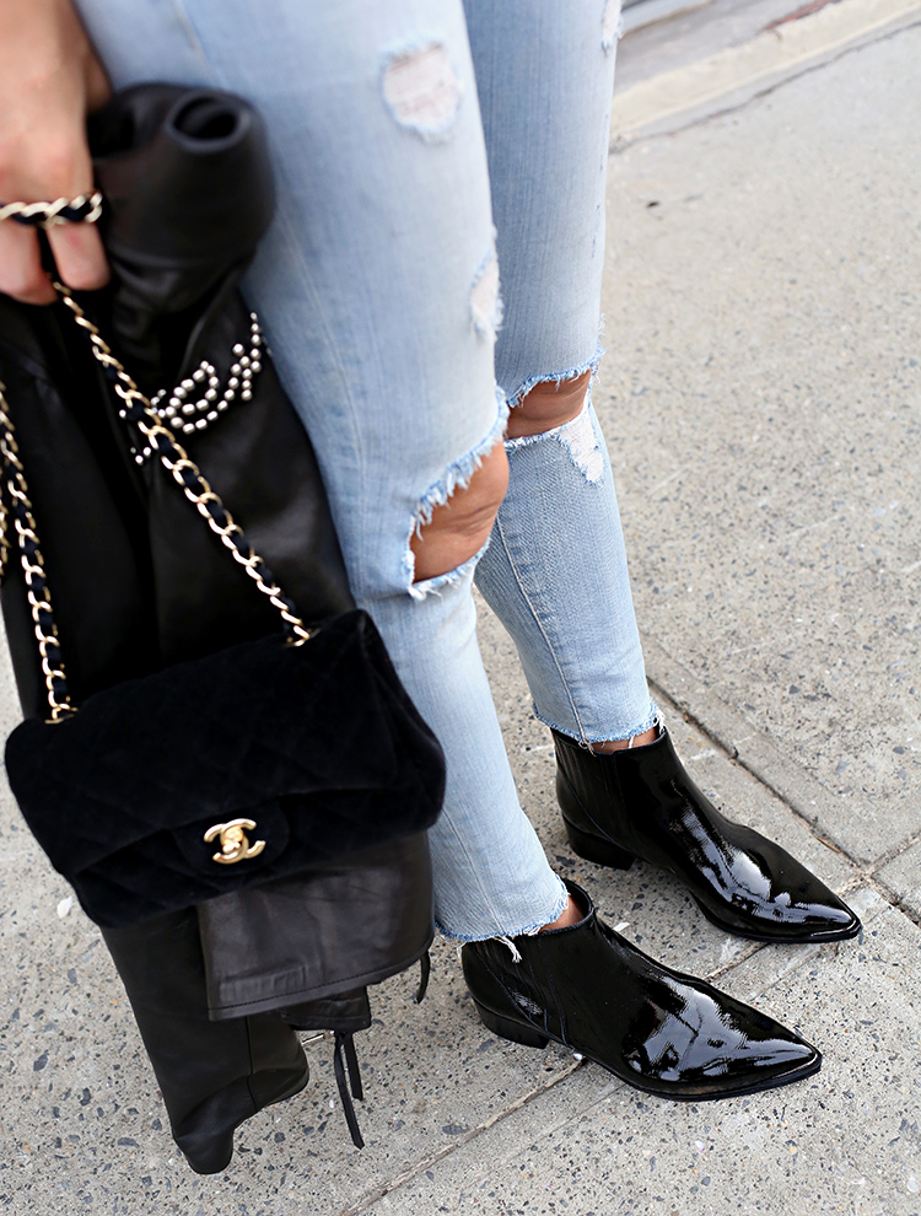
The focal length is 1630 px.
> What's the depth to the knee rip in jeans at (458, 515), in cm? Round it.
Approximately 89 cm.
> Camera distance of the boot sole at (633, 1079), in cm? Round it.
I'd estimate 106 cm.
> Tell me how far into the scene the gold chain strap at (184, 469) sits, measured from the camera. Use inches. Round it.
Approximately 31 in.
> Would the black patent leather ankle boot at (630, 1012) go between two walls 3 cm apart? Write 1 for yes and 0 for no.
0
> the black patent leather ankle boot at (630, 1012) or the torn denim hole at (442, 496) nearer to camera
It looks like the torn denim hole is nearer.
